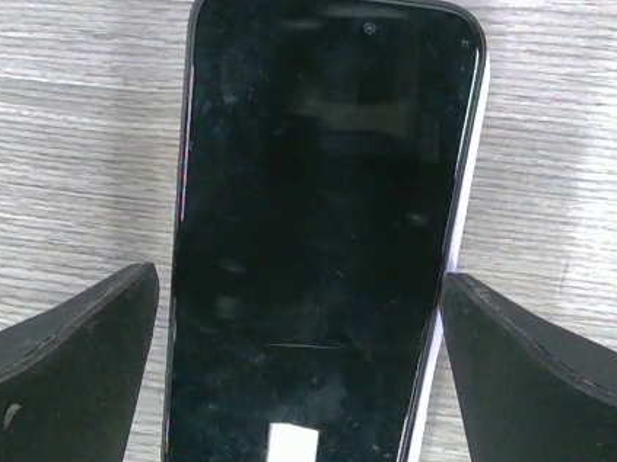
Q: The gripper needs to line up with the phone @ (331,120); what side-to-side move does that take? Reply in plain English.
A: Just about 0.009 metres right.
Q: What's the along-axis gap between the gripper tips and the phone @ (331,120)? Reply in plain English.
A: Looks like 0.028 metres.
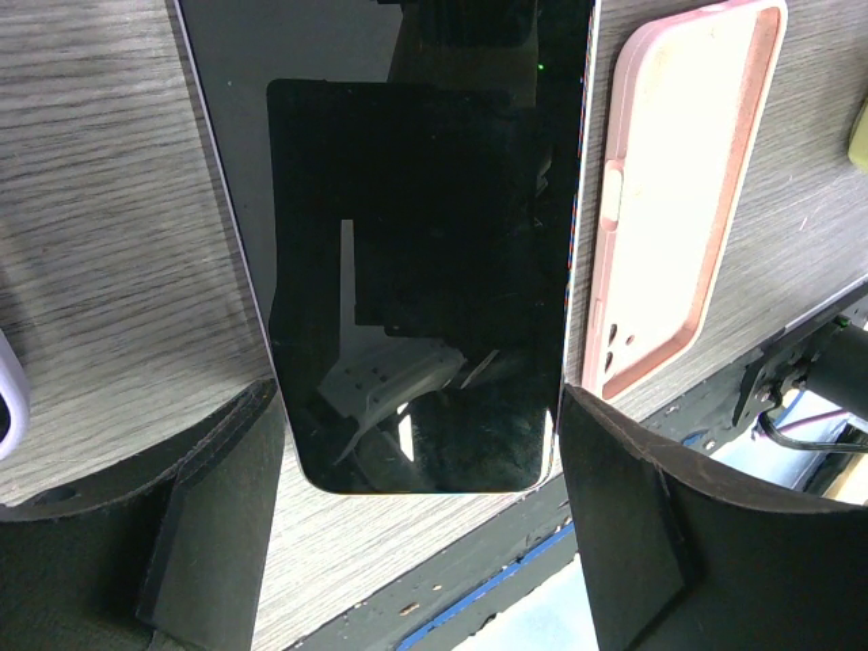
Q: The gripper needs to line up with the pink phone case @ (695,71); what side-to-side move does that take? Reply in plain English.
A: Just about 0.098 metres right.
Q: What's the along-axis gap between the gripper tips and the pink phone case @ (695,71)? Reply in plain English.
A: Looks like 0.110 metres.
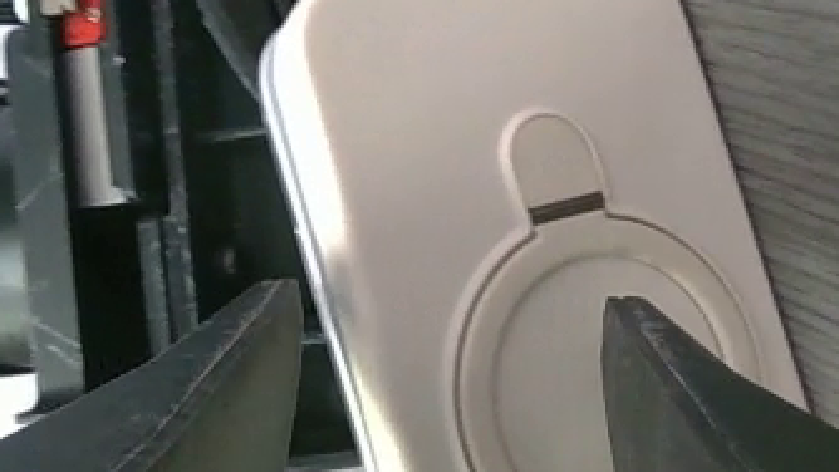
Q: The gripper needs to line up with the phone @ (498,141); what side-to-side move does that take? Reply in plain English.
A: Just about 0.008 metres right.
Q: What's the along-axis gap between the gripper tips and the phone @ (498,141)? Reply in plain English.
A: Looks like 0.023 metres.
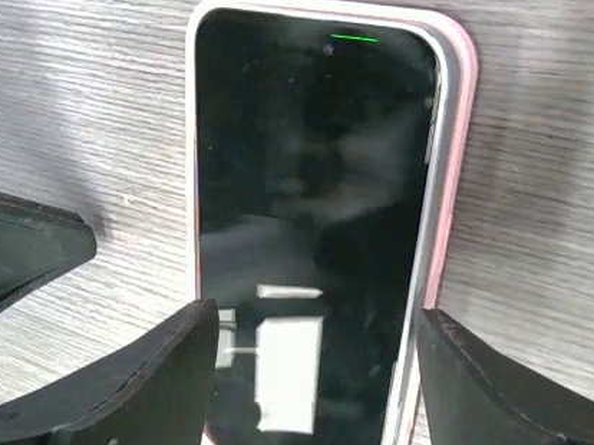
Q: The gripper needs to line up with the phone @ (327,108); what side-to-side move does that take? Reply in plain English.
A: Just about 0.003 metres right.
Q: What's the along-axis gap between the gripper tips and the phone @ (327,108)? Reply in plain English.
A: Looks like 0.039 metres.
